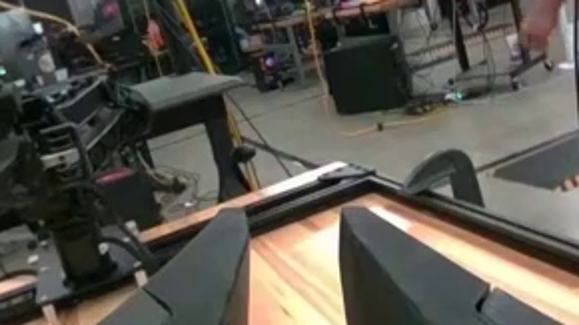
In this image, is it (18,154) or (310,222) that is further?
(310,222)

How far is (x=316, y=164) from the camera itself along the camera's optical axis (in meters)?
3.895

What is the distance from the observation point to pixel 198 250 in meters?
0.087

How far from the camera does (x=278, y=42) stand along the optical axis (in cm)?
564.7

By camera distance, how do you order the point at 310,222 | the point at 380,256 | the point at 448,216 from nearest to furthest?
1. the point at 380,256
2. the point at 448,216
3. the point at 310,222

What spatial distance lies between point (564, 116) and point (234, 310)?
12.731ft

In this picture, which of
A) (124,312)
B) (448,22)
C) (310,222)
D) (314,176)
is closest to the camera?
(124,312)

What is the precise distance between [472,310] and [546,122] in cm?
379.4

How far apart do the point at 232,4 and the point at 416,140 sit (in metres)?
2.405

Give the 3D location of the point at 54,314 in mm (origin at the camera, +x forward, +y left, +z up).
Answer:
(699, 256, -165)

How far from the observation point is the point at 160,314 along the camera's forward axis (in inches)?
2.67

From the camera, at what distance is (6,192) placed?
1.807ft

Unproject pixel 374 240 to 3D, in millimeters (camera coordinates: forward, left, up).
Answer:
(94, -12, -11)

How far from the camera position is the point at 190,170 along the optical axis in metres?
3.705

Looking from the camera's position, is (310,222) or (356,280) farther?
(310,222)

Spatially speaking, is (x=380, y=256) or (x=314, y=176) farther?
(x=314, y=176)

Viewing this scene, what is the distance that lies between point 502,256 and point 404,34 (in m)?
4.645

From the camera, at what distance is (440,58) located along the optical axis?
4893 millimetres

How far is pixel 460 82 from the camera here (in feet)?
15.124

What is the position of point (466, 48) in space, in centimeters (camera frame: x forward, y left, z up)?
(500.5, -134.0, 87.5)

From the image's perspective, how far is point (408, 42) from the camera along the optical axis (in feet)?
16.657

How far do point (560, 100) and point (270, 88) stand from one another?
8.432ft

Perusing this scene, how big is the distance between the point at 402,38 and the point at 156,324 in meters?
4.688
